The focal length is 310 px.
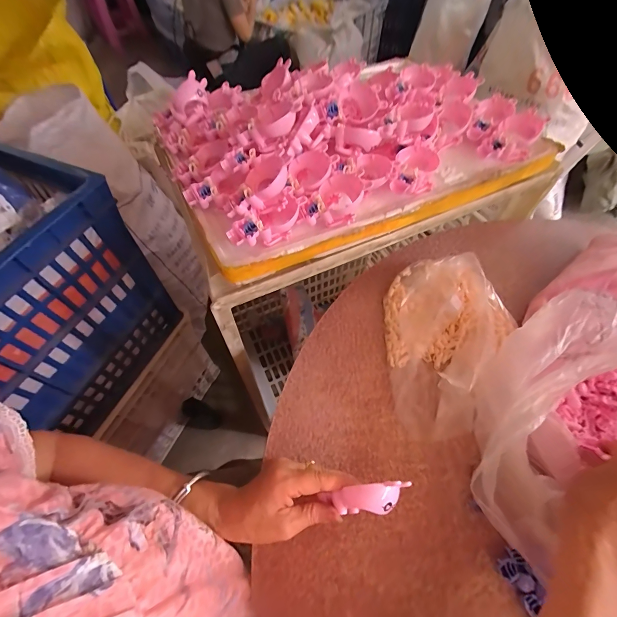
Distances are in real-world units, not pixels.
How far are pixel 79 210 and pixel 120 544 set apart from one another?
464mm

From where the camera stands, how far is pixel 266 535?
302 millimetres

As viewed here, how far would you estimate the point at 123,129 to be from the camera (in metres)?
1.206

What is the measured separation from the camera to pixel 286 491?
30.3 cm

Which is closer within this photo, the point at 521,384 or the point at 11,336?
the point at 521,384

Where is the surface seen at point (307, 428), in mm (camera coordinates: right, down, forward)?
(-1, 153, 403)

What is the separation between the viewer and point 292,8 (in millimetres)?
2130

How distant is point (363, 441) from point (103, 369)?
571 millimetres

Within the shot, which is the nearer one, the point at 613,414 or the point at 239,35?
the point at 613,414

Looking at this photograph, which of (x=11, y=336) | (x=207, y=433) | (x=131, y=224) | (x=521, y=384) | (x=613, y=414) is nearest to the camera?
(x=521, y=384)

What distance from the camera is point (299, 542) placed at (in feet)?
1.122

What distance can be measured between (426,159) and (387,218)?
0.430 ft

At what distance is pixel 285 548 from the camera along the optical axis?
0.339 metres

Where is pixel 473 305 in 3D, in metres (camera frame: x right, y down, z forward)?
(0.236, -0.004, 0.449)

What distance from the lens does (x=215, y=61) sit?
1.767 meters

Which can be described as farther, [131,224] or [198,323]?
[198,323]

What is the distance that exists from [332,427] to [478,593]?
217 mm

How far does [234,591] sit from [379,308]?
37.7cm

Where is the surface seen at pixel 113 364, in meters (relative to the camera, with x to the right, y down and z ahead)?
(-0.438, 0.127, 0.707)

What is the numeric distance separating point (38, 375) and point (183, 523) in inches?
17.50

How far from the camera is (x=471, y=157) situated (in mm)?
503

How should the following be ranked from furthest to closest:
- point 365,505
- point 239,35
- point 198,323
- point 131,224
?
1. point 239,35
2. point 198,323
3. point 131,224
4. point 365,505

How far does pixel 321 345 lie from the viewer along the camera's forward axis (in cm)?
45.8
